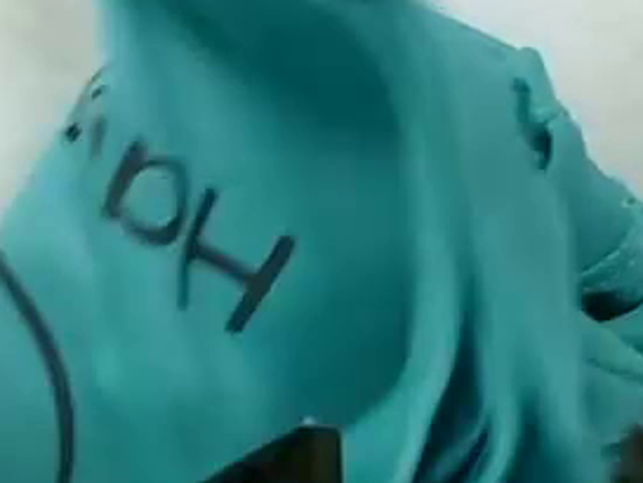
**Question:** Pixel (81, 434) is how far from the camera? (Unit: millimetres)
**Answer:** 162 millimetres.

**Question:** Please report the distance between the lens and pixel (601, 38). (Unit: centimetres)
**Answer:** 18.2 centimetres.

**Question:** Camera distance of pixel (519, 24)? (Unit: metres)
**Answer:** 0.182 metres.

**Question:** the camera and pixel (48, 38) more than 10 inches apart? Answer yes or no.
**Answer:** No.

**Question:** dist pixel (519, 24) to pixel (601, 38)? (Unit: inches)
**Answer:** 0.6 inches.

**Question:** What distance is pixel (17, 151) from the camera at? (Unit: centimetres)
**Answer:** 19.8 centimetres.

